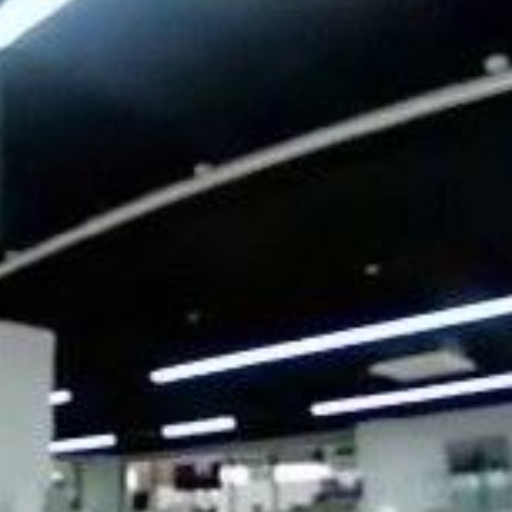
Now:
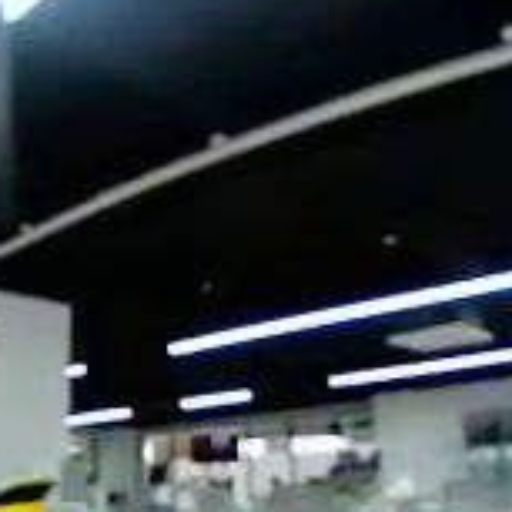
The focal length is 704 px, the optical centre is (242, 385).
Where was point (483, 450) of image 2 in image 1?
[466, 477]
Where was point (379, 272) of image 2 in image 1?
[363, 301]
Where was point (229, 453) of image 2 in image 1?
[211, 480]
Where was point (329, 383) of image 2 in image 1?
[312, 411]
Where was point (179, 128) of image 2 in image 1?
[178, 152]
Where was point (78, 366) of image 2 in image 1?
[62, 393]
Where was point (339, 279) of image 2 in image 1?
[324, 308]
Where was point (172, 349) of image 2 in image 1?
[156, 377]
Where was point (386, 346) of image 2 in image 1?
[369, 374]
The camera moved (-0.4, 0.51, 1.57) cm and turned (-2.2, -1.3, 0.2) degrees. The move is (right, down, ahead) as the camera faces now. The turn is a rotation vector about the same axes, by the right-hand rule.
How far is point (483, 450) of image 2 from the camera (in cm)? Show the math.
In image 1: (466, 477)
Lens distortion: too large to triangulate
Depth ≈ 536.4 cm
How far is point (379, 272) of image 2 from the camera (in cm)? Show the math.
In image 1: (363, 301)
Lens distortion: small
With the camera's turn undone = (363, 301) rotated by (2.2, 1.3, -0.2) degrees = (380, 273)
Disparity in x = 380 - 379 = 1 px, too small to triangulate
Depth ≈ 524.6 cm
